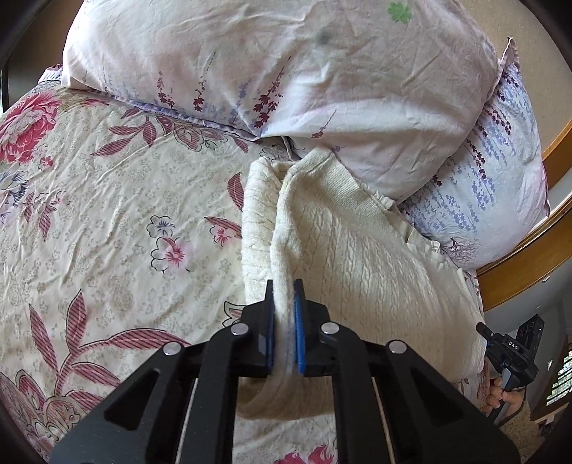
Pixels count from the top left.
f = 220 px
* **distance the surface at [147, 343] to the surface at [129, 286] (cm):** 3.4
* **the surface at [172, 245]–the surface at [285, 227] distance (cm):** 7.2
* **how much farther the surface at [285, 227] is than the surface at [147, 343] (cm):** 4.3
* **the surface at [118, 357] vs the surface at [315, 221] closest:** surface at [118, 357]
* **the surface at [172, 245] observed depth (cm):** 12.7
